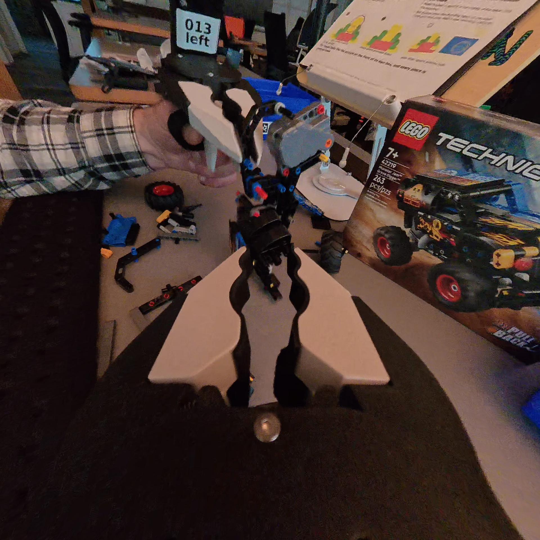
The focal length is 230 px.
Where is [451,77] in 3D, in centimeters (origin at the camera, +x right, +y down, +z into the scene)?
(21.2, -22.5, 26.5)

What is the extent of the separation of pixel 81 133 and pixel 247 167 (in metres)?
0.24

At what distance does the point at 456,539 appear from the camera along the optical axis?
1.43 inches

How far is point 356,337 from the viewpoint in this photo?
0.07 meters

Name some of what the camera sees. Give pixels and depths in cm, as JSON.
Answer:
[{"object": "dark perforated mat", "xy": [43, 292], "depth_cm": 21.0}, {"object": "toy set box", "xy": [438, 219], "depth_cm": 24.7}, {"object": "black bent beam", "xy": [126, 258], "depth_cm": 26.0}, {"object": "red-hubbed wheel", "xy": [164, 195], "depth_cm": 33.8}, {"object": "grey block", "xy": [297, 143], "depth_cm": 16.7}]

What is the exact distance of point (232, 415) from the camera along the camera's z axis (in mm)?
51

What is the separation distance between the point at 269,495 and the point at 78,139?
385 mm

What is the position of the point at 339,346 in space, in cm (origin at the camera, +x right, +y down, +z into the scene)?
(2.2, 2.4, 7.2)

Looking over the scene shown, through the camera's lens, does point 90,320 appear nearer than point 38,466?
No

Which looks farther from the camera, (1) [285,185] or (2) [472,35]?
(2) [472,35]

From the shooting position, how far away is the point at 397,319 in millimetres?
276

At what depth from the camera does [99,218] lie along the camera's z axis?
1.002 feet

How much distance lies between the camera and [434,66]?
0.918 feet

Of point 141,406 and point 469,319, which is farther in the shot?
point 469,319

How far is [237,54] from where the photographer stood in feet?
4.13

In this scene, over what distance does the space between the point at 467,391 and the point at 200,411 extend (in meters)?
0.29

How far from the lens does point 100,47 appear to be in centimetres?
106.9

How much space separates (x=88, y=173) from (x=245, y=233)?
0.30 m
